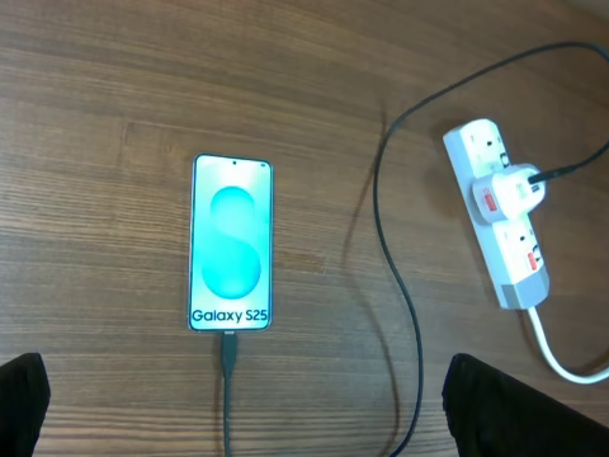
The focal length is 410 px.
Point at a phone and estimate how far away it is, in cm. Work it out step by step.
Position in the image: (231, 188)
Edge pixels: (229, 330), (233, 157)
Apparent size = sqrt((233 - 229)^2 + (330 - 157)^2) = 173 px
Physical size ≈ 14.5 cm
Depth = focal length * physical size / apparent size = 410 * 14.5 / 173 = 34.4 cm
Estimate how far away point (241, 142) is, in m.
0.368
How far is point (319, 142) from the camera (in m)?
0.395
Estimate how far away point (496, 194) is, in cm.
39.6
